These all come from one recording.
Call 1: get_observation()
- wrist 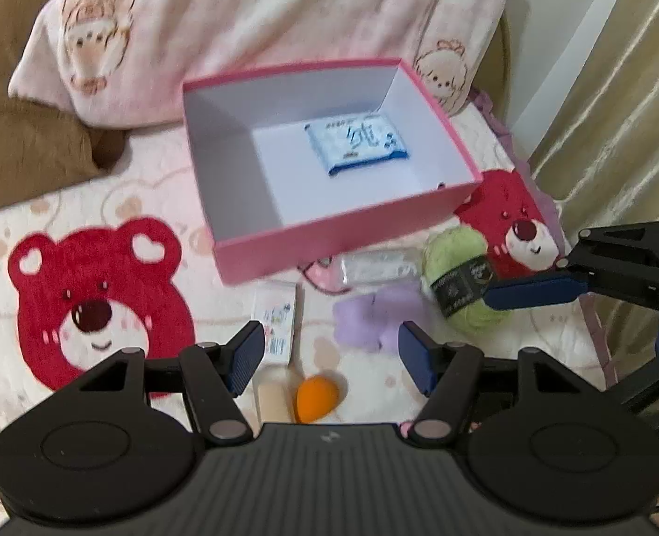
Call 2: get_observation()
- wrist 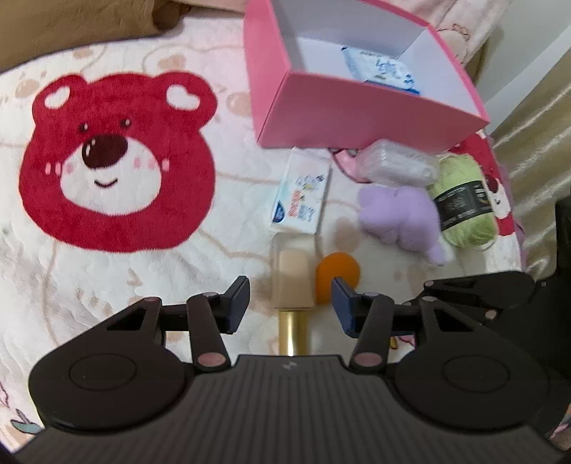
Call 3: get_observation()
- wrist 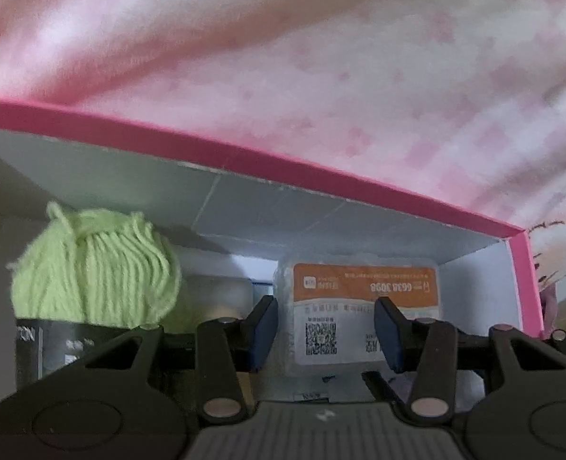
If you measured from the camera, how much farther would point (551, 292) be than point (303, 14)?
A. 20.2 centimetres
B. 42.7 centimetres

A. 20.2 centimetres

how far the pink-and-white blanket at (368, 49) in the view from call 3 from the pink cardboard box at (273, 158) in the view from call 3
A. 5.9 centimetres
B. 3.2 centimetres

A. 5.9 centimetres

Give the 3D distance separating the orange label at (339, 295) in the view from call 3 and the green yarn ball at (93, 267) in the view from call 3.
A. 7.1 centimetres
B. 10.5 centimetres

B. 10.5 centimetres

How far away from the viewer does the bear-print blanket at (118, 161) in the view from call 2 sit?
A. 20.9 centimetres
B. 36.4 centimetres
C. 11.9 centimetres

A. 20.9 centimetres

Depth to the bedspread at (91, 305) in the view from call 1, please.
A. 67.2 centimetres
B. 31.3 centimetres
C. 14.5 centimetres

B. 31.3 centimetres

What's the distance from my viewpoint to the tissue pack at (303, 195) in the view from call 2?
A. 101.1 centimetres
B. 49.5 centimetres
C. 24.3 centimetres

C. 24.3 centimetres

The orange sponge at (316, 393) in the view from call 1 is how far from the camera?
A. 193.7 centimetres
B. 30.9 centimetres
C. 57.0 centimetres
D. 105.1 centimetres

B. 30.9 centimetres

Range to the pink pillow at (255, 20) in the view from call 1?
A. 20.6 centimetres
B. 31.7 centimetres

B. 31.7 centimetres

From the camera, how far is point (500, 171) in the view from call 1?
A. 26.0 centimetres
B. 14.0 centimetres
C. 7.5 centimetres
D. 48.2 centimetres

D. 48.2 centimetres

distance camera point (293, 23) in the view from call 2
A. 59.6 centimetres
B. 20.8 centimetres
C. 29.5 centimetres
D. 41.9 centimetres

C. 29.5 centimetres

